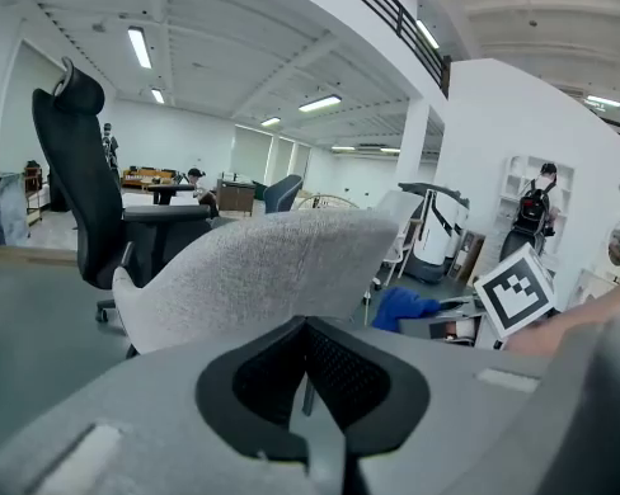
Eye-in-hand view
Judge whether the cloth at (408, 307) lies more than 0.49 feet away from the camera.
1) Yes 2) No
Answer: 1) Yes
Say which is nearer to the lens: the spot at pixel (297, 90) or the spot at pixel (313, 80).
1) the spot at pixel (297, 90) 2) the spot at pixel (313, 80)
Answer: 2) the spot at pixel (313, 80)
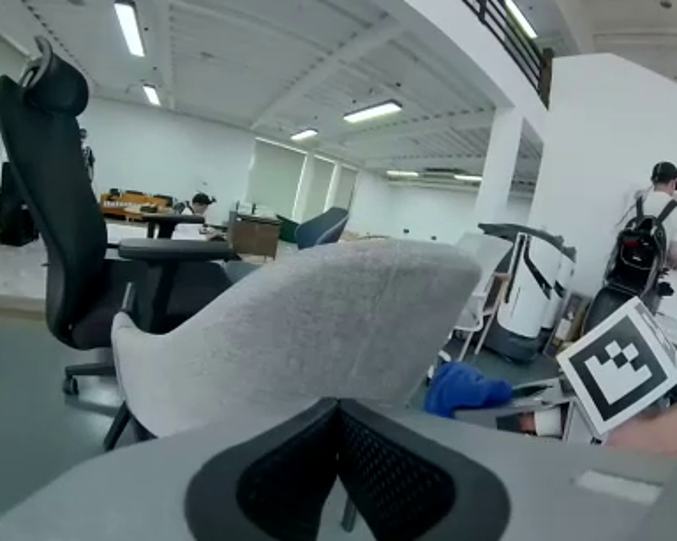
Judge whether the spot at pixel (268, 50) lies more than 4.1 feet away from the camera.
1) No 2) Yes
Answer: 2) Yes
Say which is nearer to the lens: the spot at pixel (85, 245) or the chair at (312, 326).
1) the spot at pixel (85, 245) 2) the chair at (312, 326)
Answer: 2) the chair at (312, 326)
